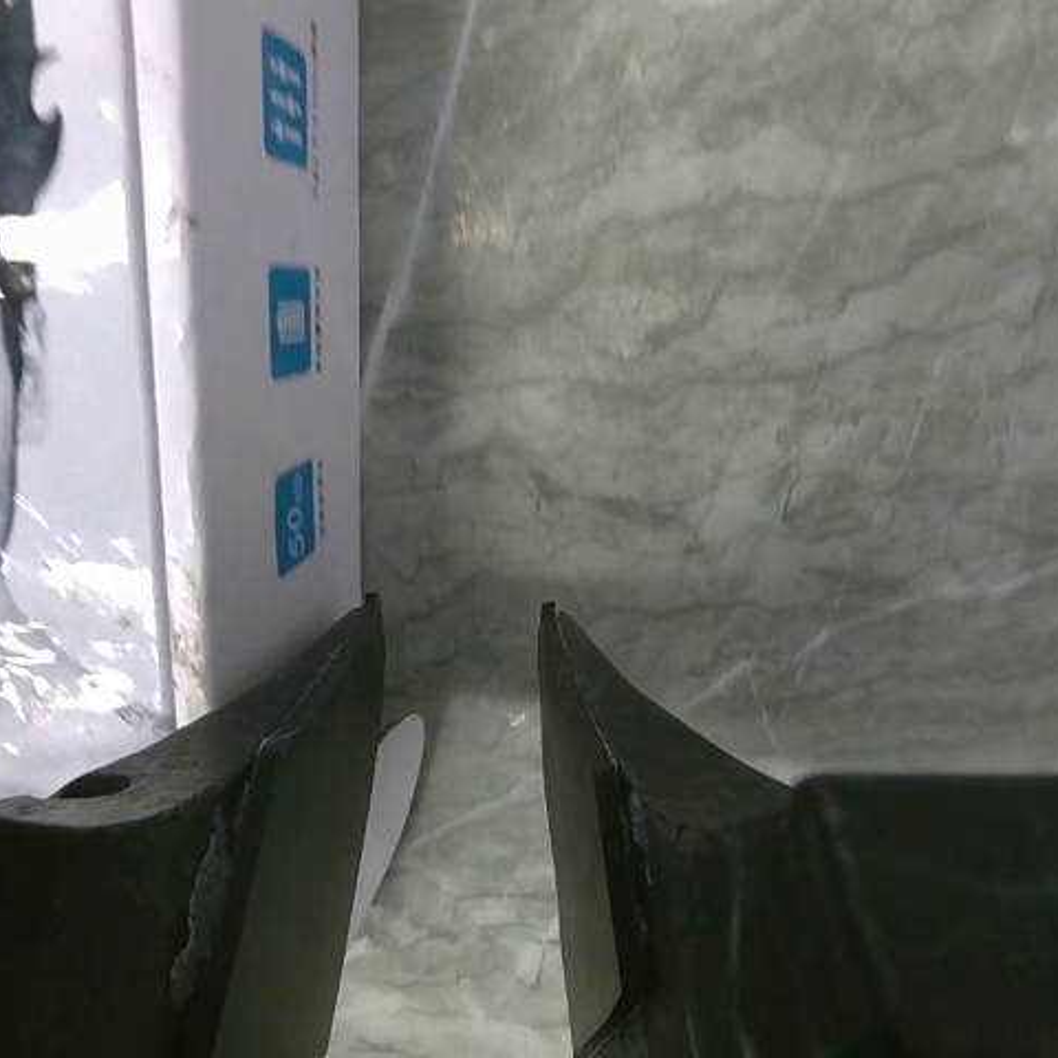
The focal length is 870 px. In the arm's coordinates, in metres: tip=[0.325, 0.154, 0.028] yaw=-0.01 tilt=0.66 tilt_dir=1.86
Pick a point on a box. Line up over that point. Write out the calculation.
Box: pixel (62, 386)
Where the gripper would land: (481, 600)
Offset right in the image ~ -0.034 m
Offset up in the image ~ 0.046 m
Image right, in the arm's axes = (cos(yaw), sin(yaw)) = (cos(-0.01), sin(-0.01)) = (1.000, -0.010)
Image up, in the arm's axes = (-sin(yaw), cos(yaw)) = (0.010, 1.000)
Move = offset right * image right + offset up * image up = -0.034 * (1.000, -0.010) + 0.046 * (0.010, 1.000) = (-0.034, 0.046) m
Goal = tip + move = (0.325, 0.154) + (-0.034, 0.046) = (0.291, 0.200) m
Distance to move = sqrt((-0.034)**2 + 0.046**2) = 0.057 m
Lined up already (within 0.02 m)? 0.057 >= 0.02, so no
